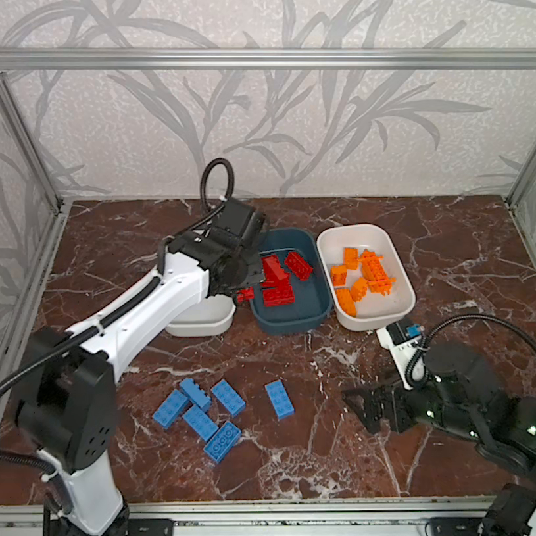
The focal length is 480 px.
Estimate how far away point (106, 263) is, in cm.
111.4
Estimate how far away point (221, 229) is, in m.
0.688
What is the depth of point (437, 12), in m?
0.917
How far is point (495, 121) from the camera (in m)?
1.107
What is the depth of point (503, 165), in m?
1.199
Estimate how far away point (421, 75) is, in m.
1.018
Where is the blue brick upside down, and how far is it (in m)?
(219, 444), 0.835 m
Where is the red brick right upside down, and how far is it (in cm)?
(275, 296), 102.1 cm
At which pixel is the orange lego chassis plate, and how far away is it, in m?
(374, 272), 1.035 m
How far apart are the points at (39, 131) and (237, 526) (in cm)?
91.1
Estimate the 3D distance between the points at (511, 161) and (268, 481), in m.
0.933
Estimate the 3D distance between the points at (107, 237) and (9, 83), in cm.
38.4
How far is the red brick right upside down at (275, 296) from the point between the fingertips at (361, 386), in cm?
31.4
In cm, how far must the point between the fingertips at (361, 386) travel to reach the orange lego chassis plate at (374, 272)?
33.3
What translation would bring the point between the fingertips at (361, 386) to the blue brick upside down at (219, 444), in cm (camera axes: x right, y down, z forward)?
-22.8, 12.4, 7.8
